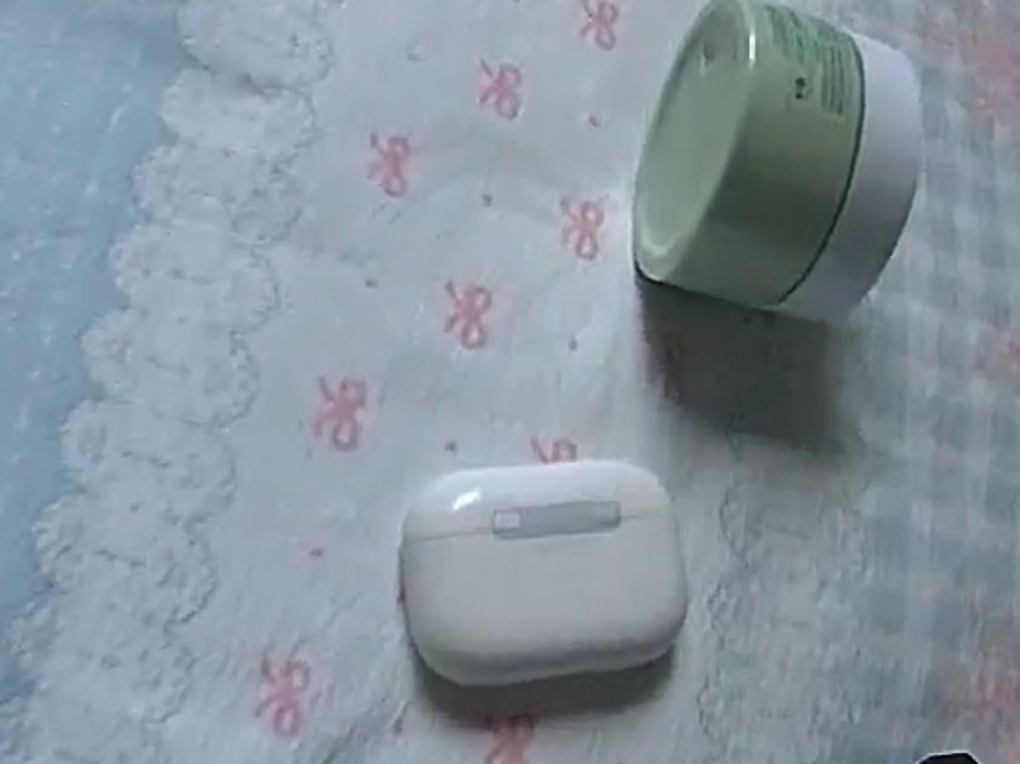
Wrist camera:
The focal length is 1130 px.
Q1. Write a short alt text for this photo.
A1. A white earbud case and a green-and-white jar on a pale fabric with pink bows.

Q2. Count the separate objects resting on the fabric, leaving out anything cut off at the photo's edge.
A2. There are two objects resting on the fabric.

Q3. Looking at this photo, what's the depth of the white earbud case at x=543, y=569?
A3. ~0.222 m.

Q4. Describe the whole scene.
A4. A white earbud case and a green-and-white jar rest on a soft, pale fabric printed with pink bows. The fabric has a scalloped pattern next to a light blue area on the left, and a faded checked pattern on the right. A small part of something dark shows at the bottom right corner.

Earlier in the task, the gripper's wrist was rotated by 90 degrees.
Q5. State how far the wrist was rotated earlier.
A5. 90 degrees

